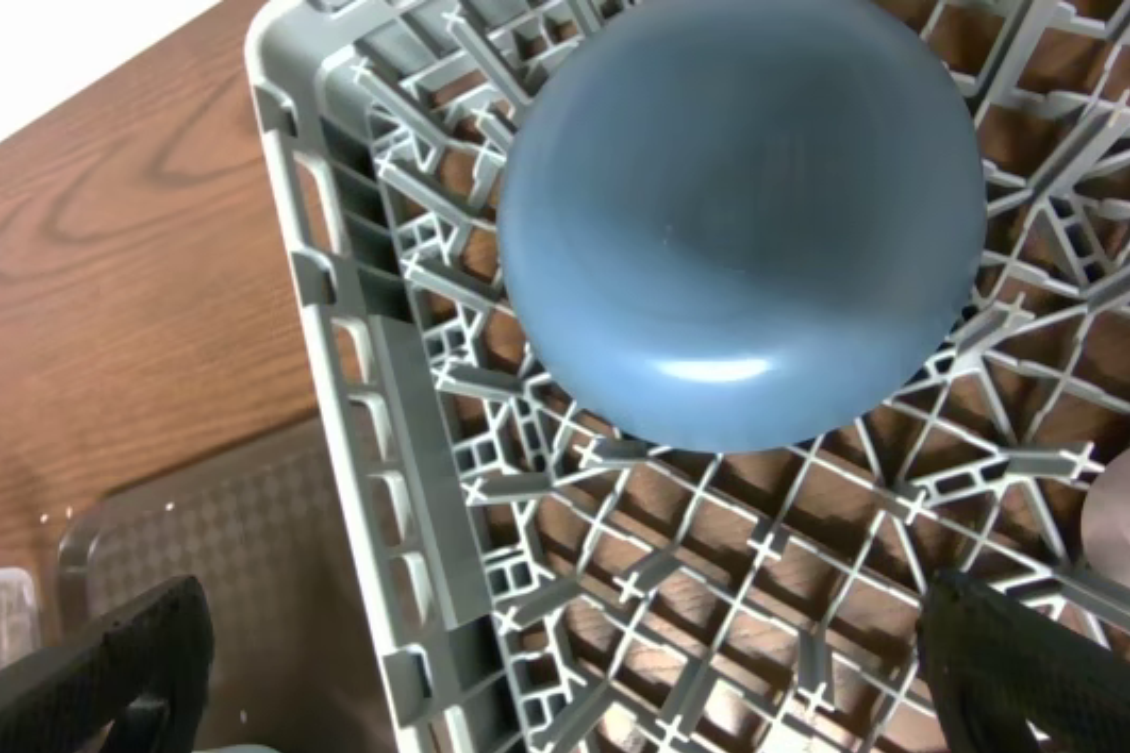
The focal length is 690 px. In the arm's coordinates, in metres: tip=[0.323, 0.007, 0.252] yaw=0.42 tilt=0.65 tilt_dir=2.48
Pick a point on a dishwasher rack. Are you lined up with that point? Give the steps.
Dishwasher rack: at (356, 426)
Going straight down, the gripper lands at: (748, 523)
Offset right in the image ≈ -0.172 m
Offset up in the image ≈ 0.044 m
Image right, in the arm's axes = (cos(yaw), sin(yaw)) = (cos(0.42), sin(0.42)) = (0.913, 0.408)
Image up, in the arm's axes = (-sin(yaw), cos(yaw)) = (-0.408, 0.913)
Move = offset right * image right + offset up * image up = -0.172 * (0.913, 0.408) + 0.044 * (-0.408, 0.913) = (-0.175, -0.030) m
Target = tip + move = (0.323, 0.007) + (-0.175, -0.030) = (0.148, -0.023) m
Length of the move = sqrt((-0.175)^2 + (-0.030)^2) = 0.178 m
Lined up (within 0.02 m)? 0.178 >= 0.02, so no
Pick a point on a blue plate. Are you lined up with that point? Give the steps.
Blue plate: at (735, 213)
Going straight down, the gripper lands at: (748, 523)
Offset right in the image ≈ 0.008 m
Offset up in the image ≈ 0.114 m
Image right, in the arm's axes = (cos(yaw), sin(yaw)) = (cos(0.42), sin(0.42)) = (0.913, 0.408)
Image up, in the arm's axes = (-sin(yaw), cos(yaw)) = (-0.408, 0.913)
Move = offset right * image right + offset up * image up = 0.008 * (0.913, 0.408) + 0.114 * (-0.408, 0.913) = (-0.039, 0.107) m
Target = tip + move = (0.323, 0.007) + (-0.039, 0.107) = (0.284, 0.114) m
Length of the move = sqrt((-0.039)^2 + 0.107^2) = 0.114 m
Lined up (within 0.02 m)? 0.114 >= 0.02, so no
